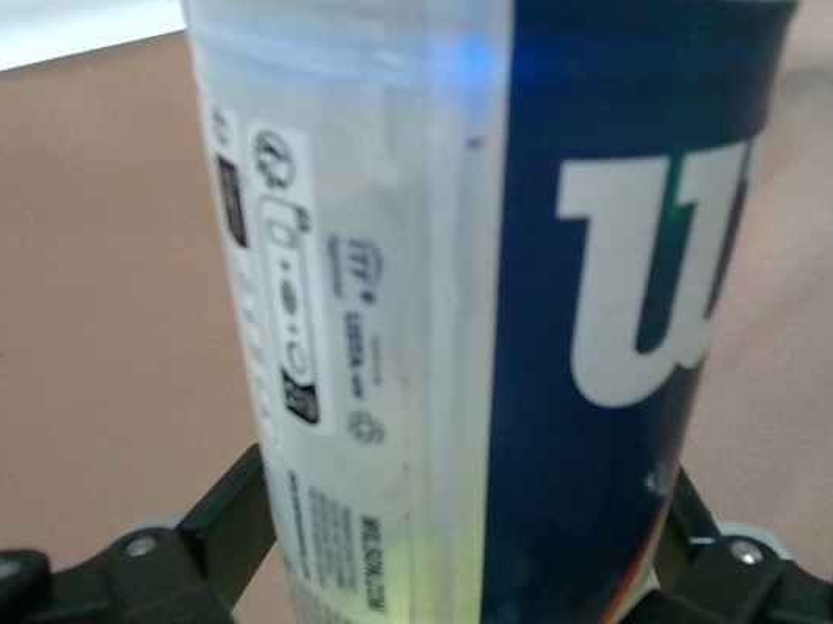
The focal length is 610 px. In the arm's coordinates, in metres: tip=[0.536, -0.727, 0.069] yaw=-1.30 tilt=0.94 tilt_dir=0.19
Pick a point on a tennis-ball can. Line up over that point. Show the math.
Tennis-ball can: at (485, 134)
Where the gripper would land: (453, 583)
Gap right in the picture ≈ -0.004 m
Gap up in the picture ≈ -0.027 m (as if seen from straight overhead; perspective puts the point's pixel above the landing spot)
Picture right, in the arm's axes = (cos(yaw), sin(yaw)) = (cos(-1.30), sin(-1.30)) = (0.267, -0.964)
Picture up, in the arm's axes = (-sin(yaw), cos(yaw)) = (0.964, 0.267)
Move = gap right × picture right + gap up × picture up = -0.004 × (0.267, -0.964) + (-0.027) × (0.964, 0.267) = (-0.027, -0.003) m
Goal = tip + move = (0.536, -0.727) + (-0.027, -0.003) = (0.509, -0.730) m
Distance to move = √((-0.027)² + (-0.003)²) = 0.027 m
Lined up before the move (within 0.02 m)? 0.027 ≥ 0.02, so no
